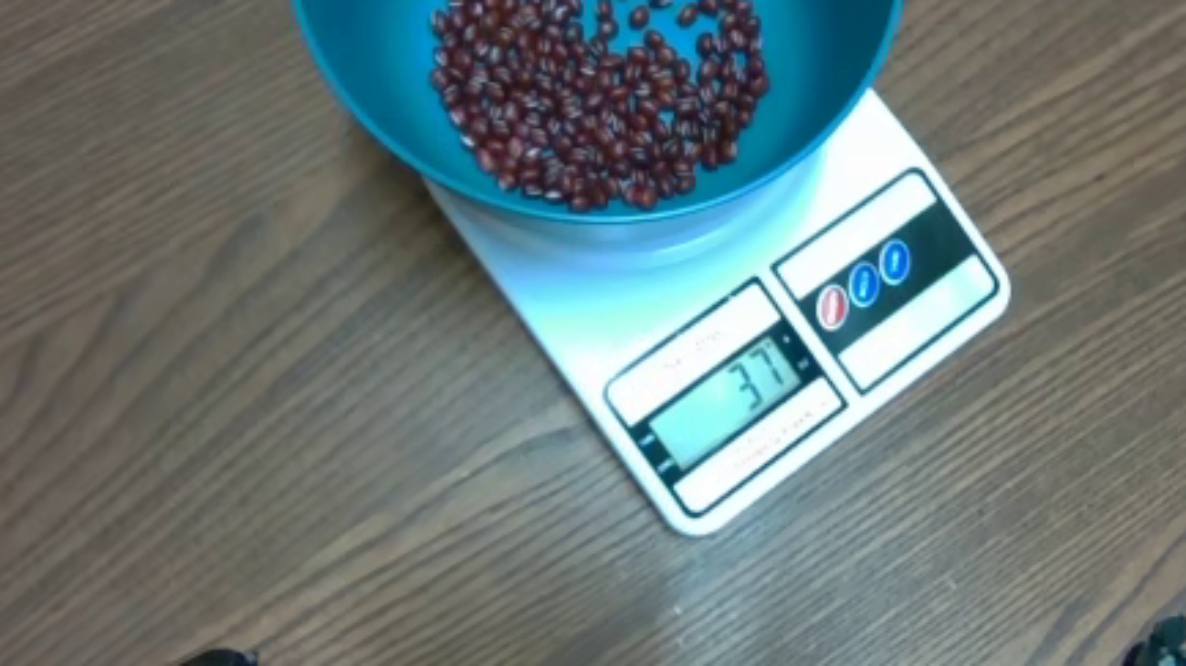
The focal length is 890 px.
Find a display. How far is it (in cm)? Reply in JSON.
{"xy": [724, 404], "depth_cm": 30.4}
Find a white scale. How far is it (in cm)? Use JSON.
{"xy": [735, 322], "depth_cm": 30.6}
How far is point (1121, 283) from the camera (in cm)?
34.3
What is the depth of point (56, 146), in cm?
32.0
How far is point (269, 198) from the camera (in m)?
0.322
